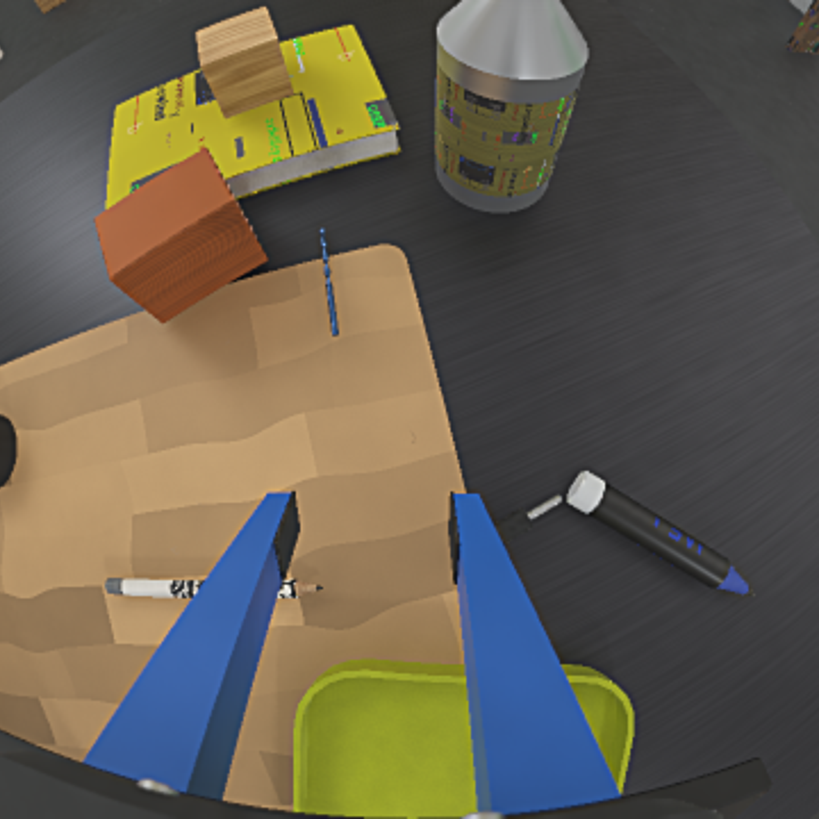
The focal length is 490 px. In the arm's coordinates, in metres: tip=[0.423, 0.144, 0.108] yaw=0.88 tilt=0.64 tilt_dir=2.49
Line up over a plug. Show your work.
Plug: at (522, 519)
Where the gripper would land if lowered vertically: (395, 515)
Gap right in the picture ≈ 0.055 m
Gap up in the picture ≈ -0.002 m
Picture right, in the arm's axes = (cos(yaw), sin(yaw)) = (cos(0.88), sin(0.88)) = (0.637, 0.771)
Picture up, in the arm's axes = (-sin(yaw), cos(yaw)) = (-0.771, 0.637)
Move = gap right × picture right + gap up × picture up = 0.055 × (0.637, 0.771) + (-0.002) × (-0.771, 0.637) = (0.037, 0.041) m
Goal = tip + move = (0.423, 0.144) + (0.037, 0.041) = (0.460, 0.185) m
Distance to move = √(0.037² + 0.041²) = 0.055 m
Lined up to begin with (within 0.02 m)? 0.055 ≥ 0.02, so no
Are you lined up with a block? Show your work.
Block: at (178, 237)
Where the gripper would land if lowered vertically: (395, 515)
Gap right in the picture ≈ -0.097 m
Gap up in the picture ≈ 0.117 m
Picture right, in the arm's axes = (cos(yaw), sin(yaw)) = (cos(0.88), sin(0.88)) = (0.637, 0.771)
Picture up, in the arm's axes = (-sin(yaw), cos(yaw)) = (-0.771, 0.637)
Move = gap right × picture right + gap up × picture up = -0.097 × (0.637, 0.771) + 0.117 × (-0.771, 0.637) = (-0.152, 0.000) m
Goal = tip + move = (0.423, 0.144) + (-0.152, 0.000) = (0.271, 0.144) m
Distance to move = √((-0.152)² + 0.000²) = 0.152 m
Lined up (within 0.02 m)? 0.152 ≥ 0.02, so no
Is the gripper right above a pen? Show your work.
Pen: at (189, 588)
Where the gripper would land if lowered vertically: (395, 515)
Gap right in the picture ≈ -0.097 m
Gap up in the picture ≈ -0.038 m
Picture right, in the arm's axes = (cos(yaw), sin(yaw)) = (cos(0.88), sin(0.88)) = (0.637, 0.771)
Picture up, in the arm's axes = (-sin(yaw), cos(yaw)) = (-0.771, 0.637)
Move = gap right × picture right + gap up × picture up = -0.097 × (0.637, 0.771) + (-0.038) × (-0.771, 0.637) = (-0.032, -0.099) m
Goal = tip + move = (0.423, 0.144) + (-0.032, -0.099) = (0.391, 0.045) m
Distance to move = √((-0.032)² + (-0.099)²) = 0.104 m
Lined up (within 0.02 m)? 0.104 ≥ 0.02, so no
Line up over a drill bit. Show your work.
Drill bit: at (328, 287)
Where the gripper would land if lowered vertically: (395, 515)
Gap right in the picture ≈ -0.035 m
Gap up in the picture ≈ 0.113 m
Picture right, in the arm's axes = (cos(yaw), sin(yaw)) = (cos(0.88), sin(0.88)) = (0.637, 0.771)
Picture up, in the arm's axes = (-sin(yaw), cos(yaw)) = (-0.771, 0.637)
Move = gap right × picture right + gap up × picture up = -0.035 × (0.637, 0.771) + 0.113 × (-0.771, 0.637) = (-0.109, 0.045) m
Goal = tip + move = (0.423, 0.144) + (-0.109, 0.045) = (0.314, 0.189) m
Distance to move = √((-0.109)² + 0.045²) = 0.118 m
Lined up to begin with (within 0.02 m)? 0.118 ≥ 0.02, so no
